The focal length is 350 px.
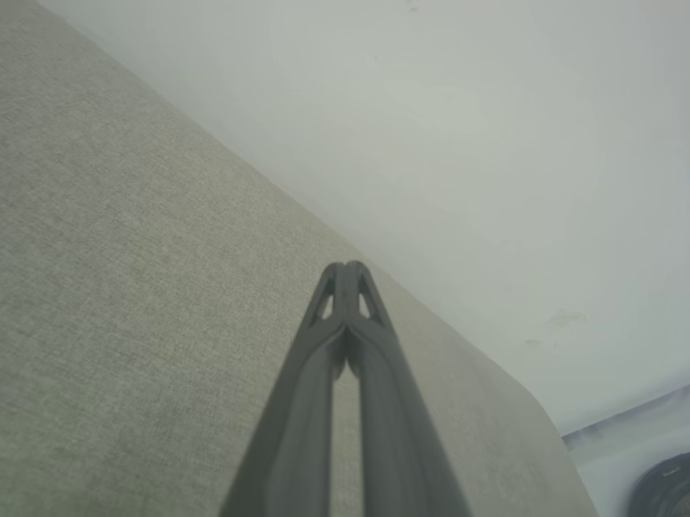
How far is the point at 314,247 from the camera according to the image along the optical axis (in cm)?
37.4

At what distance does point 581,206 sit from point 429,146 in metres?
0.322

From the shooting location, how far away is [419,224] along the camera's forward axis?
66.1 centimetres

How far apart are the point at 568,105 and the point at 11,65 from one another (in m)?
0.664

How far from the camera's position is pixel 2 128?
196 millimetres

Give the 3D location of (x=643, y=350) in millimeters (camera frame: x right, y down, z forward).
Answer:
(782, 244, 874)

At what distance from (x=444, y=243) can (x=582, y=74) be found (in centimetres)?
35.2

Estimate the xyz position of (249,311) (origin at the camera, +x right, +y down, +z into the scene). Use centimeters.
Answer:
(-6.6, 3.6, 24.7)

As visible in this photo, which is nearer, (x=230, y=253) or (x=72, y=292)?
(x=72, y=292)

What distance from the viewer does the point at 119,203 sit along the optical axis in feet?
0.735

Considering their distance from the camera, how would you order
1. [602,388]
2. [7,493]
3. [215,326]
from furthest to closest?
[602,388]
[215,326]
[7,493]

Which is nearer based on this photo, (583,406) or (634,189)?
(634,189)

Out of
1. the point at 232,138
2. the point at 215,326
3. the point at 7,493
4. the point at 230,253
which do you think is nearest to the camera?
the point at 7,493

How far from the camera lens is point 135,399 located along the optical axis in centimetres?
16.6

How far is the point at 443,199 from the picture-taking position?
24.81 inches

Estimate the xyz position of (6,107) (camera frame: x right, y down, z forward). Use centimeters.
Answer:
(-20.6, -9.1, 20.7)

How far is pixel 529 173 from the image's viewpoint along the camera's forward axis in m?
0.596

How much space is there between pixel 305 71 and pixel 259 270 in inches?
14.51

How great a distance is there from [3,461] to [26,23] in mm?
336

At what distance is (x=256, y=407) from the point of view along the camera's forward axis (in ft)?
0.678

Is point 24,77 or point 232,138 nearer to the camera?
point 24,77

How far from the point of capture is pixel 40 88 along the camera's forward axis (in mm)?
237

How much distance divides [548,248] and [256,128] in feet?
1.967
